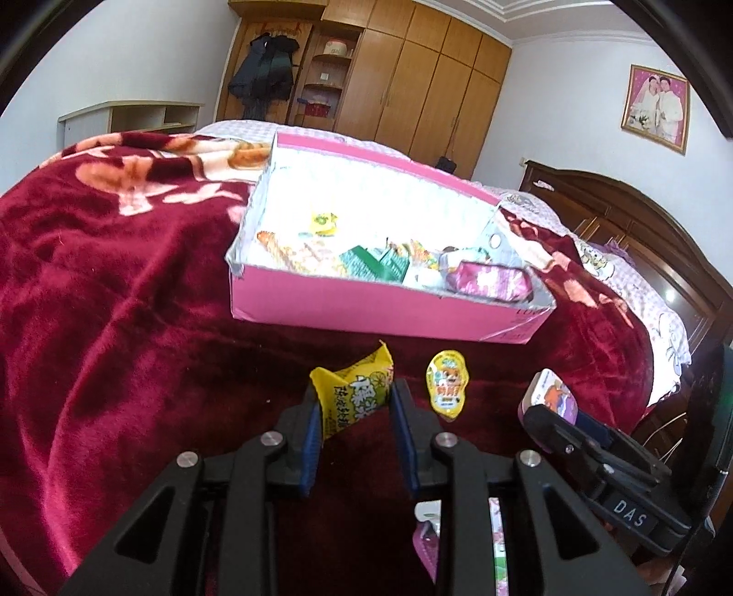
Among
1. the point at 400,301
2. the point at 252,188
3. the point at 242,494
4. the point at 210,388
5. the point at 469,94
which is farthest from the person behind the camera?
the point at 469,94

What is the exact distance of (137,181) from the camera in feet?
0.823

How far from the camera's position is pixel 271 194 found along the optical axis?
10.67 inches

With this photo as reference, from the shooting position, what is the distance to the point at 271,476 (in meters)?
0.067

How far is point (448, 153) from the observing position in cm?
257.6

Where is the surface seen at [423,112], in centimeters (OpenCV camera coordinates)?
(71.9, -206.0, 228.3)

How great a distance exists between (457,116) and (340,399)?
325.3 cm

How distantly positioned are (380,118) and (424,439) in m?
2.998

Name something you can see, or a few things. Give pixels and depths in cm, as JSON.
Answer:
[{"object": "dark red blanket", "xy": [115, 298], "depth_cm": 13.8}, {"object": "pink box", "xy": [380, 316], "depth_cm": 18.5}, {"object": "small yellow jelly cup", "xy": [447, 383], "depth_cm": 19.2}, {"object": "yellow snack packet", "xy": [349, 390], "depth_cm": 10.5}]

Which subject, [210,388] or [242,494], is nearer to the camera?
[242,494]

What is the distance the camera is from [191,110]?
1.383 meters

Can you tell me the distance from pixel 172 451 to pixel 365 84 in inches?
119.41

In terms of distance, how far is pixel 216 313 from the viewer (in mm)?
173

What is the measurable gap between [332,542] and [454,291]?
19.4 cm

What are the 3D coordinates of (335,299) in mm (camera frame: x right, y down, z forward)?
(-11, -8, 169)

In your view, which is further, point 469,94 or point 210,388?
point 469,94

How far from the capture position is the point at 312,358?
17.9cm

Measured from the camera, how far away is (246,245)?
0.183 metres
